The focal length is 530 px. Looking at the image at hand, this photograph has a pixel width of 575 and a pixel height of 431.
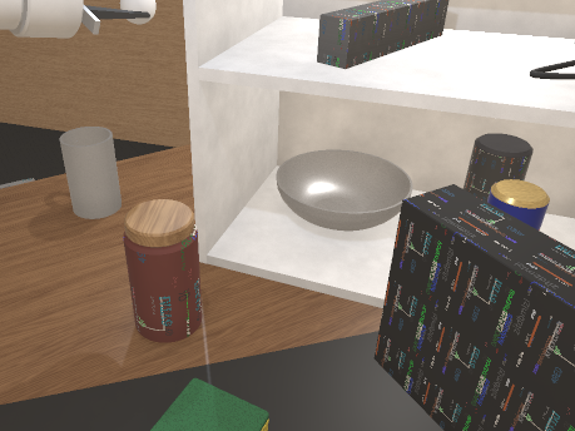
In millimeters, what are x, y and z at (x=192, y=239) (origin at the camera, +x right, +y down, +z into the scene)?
(-91, 23, 496)

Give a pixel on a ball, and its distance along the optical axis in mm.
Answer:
(138, 3), 559 mm

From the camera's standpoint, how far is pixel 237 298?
1.989 ft

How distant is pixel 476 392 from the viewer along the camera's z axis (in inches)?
16.89

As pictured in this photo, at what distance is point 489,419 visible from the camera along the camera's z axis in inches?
16.73

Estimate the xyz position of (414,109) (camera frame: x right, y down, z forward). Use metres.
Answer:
(0.174, -0.148, 0.757)

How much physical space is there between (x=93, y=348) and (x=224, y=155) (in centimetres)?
26.8

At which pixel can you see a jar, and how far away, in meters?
(163,270), 0.485 meters

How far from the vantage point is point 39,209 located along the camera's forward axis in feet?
2.45

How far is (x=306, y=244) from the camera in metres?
0.68

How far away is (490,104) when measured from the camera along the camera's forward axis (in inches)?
18.26

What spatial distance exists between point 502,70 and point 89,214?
21.44 inches

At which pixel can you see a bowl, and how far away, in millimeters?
(343,188), 794 millimeters

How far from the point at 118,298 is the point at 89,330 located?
5.4 centimetres

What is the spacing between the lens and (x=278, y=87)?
51.3 cm

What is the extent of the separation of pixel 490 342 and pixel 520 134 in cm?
41.6

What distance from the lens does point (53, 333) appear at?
21.33 inches

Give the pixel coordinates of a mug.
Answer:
(92, 172)
